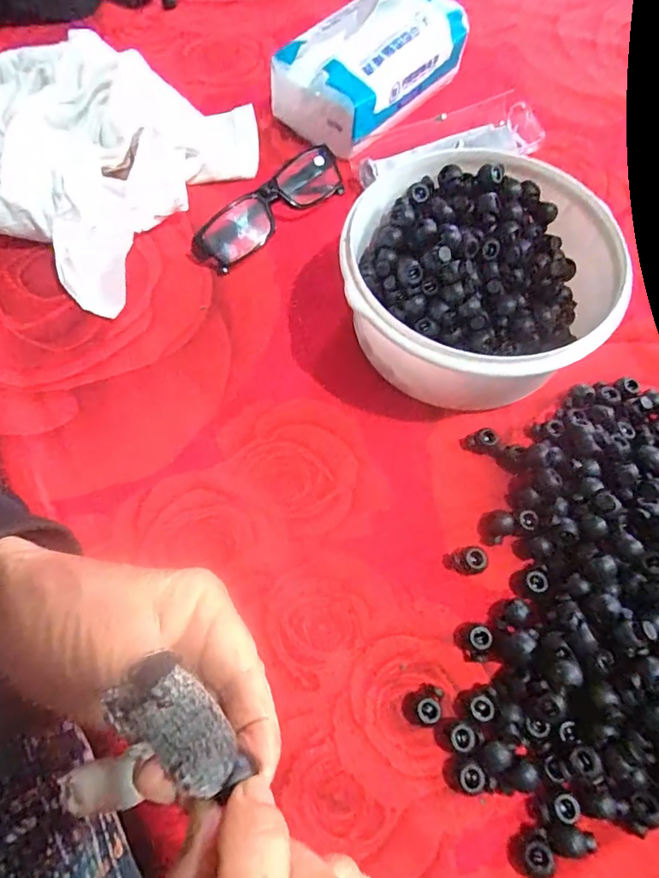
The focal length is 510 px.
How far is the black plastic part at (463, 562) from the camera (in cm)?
29.2
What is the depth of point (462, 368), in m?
0.296
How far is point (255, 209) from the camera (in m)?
0.378
